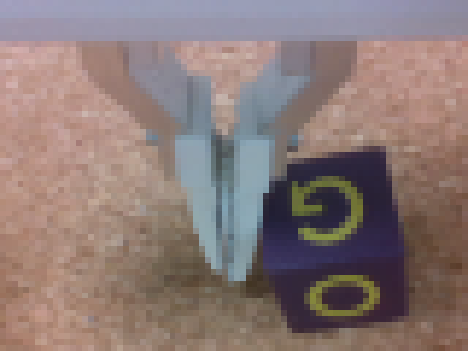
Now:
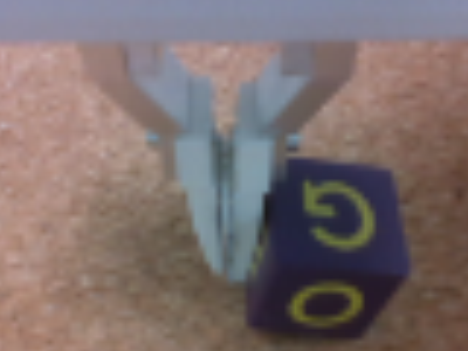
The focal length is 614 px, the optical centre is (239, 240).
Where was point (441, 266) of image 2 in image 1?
out of view
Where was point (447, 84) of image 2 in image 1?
out of view
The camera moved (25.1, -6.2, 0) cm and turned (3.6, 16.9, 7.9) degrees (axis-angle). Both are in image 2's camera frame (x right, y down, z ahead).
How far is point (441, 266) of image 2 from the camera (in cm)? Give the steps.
Same point in image 1: out of view, so can't triangulate
Depth by eye ≈ 18.8 cm
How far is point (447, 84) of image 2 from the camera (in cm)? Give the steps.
Same point in image 1: out of view, so can't triangulate
Depth by eye ≈ 23.0 cm
